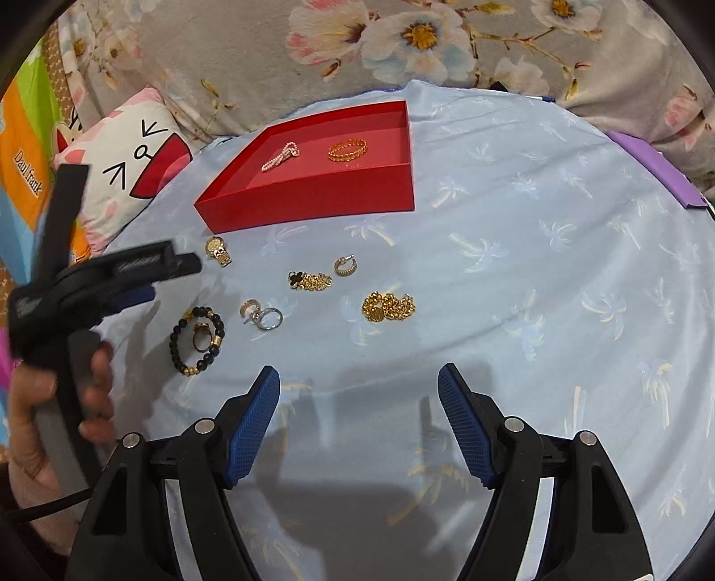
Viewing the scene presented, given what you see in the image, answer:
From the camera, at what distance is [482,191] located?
24.5 centimetres

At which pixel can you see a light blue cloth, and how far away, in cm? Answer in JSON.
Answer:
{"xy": [514, 250], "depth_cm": 19.3}

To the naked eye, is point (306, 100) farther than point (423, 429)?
Yes

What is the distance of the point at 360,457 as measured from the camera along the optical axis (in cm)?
13.0

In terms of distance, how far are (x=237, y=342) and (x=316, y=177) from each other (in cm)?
15.3

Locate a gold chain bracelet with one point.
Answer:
(347, 150)

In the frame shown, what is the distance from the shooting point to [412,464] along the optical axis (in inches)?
4.80

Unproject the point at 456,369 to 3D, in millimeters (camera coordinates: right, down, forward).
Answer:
(39, 28, 106)

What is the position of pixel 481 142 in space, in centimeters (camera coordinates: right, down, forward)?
(16.7, -21.6, 30.6)

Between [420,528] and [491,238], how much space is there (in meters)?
0.210

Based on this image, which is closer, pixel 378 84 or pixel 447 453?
pixel 447 453

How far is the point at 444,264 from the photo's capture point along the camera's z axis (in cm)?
19.9

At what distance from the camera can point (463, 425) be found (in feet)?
0.274

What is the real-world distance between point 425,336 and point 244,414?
0.387ft

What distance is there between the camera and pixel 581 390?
4.69 inches

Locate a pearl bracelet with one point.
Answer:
[280,157]

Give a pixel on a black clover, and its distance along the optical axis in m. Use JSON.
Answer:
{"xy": [309, 280], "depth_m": 0.215}

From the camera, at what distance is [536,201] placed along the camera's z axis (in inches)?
8.78

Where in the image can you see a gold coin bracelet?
(388, 307)

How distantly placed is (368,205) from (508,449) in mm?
227

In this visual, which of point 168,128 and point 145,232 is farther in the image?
point 168,128

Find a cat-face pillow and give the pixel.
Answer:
(130, 170)

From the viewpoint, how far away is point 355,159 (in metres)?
0.333
